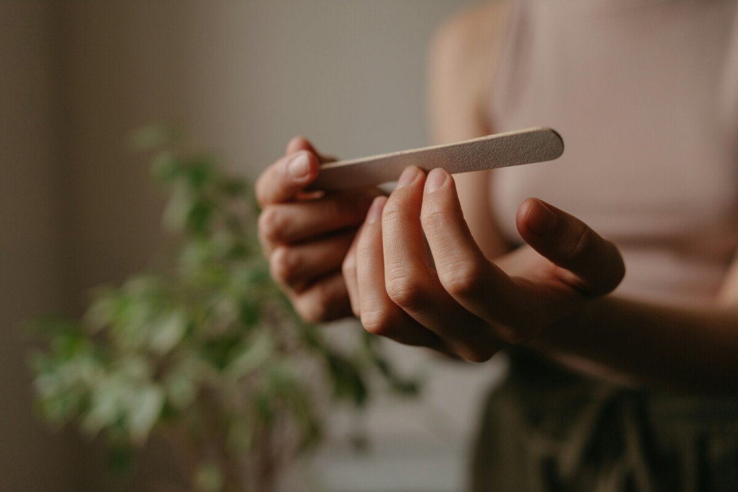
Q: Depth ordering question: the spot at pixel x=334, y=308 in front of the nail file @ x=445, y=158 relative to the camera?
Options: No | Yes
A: No
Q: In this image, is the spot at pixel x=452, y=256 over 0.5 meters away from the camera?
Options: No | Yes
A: No
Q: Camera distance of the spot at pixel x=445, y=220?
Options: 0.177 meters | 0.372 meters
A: 0.372 meters
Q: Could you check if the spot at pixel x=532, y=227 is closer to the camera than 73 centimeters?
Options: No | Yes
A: Yes
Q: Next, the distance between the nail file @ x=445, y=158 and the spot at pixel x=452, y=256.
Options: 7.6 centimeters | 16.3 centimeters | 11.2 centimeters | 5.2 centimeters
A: 5.2 centimeters
